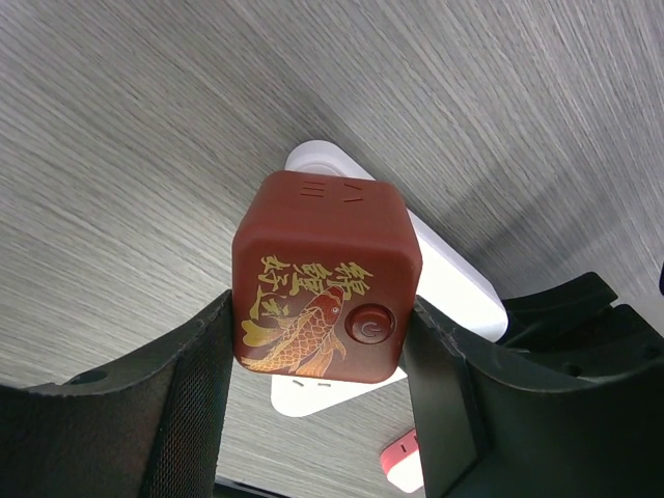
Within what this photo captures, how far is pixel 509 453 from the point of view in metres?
0.065

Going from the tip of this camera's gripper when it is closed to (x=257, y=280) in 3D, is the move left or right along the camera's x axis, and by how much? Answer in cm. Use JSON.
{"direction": "left", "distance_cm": 1.8}

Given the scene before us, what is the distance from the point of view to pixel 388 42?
0.585 ft

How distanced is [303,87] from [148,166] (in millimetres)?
75

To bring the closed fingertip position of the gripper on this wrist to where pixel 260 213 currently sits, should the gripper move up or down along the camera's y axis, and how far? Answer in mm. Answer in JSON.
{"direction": "up", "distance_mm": 29}

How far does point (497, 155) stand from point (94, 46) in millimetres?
195

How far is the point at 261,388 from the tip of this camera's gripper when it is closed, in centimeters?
13.4

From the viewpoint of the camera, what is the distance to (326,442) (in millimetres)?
302

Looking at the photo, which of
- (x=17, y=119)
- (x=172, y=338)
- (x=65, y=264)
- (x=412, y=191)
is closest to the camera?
(x=172, y=338)

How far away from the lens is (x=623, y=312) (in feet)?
0.705

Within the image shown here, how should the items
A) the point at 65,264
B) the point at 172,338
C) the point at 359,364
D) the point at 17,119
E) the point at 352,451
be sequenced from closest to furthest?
the point at 172,338 → the point at 359,364 → the point at 17,119 → the point at 65,264 → the point at 352,451

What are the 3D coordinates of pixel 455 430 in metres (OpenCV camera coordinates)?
(0.027, 0.039, 0.089)

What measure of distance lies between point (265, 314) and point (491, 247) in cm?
17.9

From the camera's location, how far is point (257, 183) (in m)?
0.192

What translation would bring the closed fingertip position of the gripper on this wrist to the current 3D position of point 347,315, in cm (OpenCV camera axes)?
(0.8, 0.1, -2.7)

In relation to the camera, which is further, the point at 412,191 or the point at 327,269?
the point at 412,191

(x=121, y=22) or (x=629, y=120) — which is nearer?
(x=121, y=22)

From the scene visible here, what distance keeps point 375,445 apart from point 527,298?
0.171 m

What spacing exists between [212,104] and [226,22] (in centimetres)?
3.2

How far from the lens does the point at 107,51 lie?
0.497 feet

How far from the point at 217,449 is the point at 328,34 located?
161mm

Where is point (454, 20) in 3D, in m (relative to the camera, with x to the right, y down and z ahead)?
(0.055, -0.104, 0.182)

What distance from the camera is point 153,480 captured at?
0.242ft

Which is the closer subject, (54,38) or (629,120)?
(54,38)

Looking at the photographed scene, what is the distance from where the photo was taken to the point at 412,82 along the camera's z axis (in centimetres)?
19.0

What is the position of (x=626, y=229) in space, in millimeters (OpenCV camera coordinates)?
(206, -15, 282)

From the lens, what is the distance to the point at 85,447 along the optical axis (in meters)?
0.054
